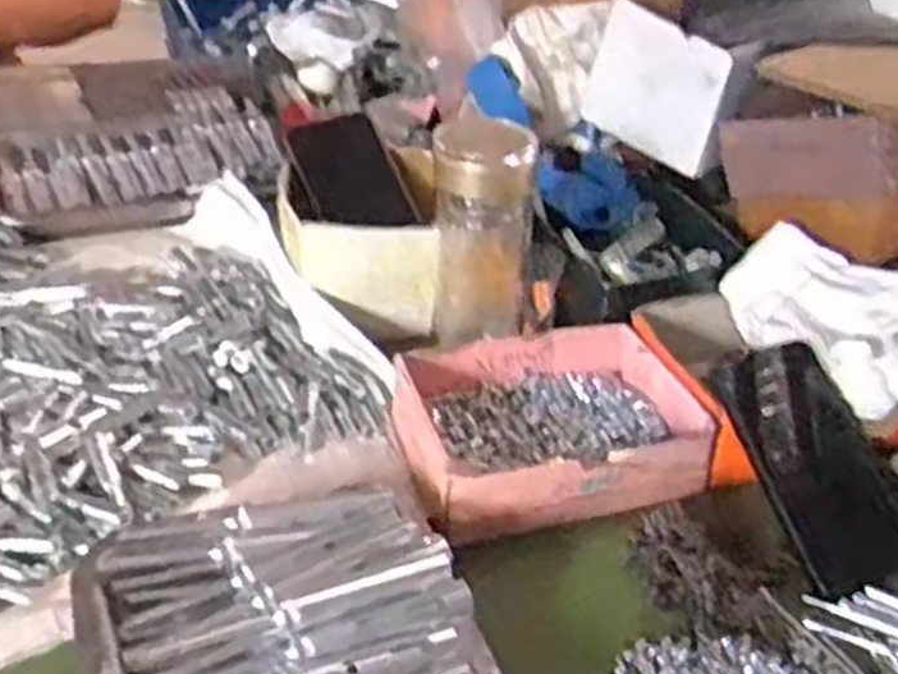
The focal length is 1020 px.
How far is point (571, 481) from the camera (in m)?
0.64
